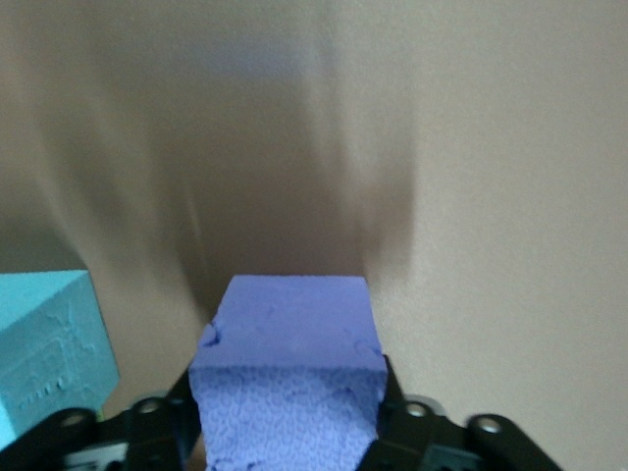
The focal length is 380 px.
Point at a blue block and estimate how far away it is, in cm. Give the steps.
Pixel: (288, 372)
Opposite edges: (189, 373), (386, 373)
Apparent span = 386 - 189 = 197 px
Physical span ≈ 5.9 cm
Depth = focal length · physical span / apparent span = 380 · 5.9 / 197 = 11.4 cm
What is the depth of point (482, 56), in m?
0.140
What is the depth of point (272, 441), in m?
0.121
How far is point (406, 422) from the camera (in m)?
0.108
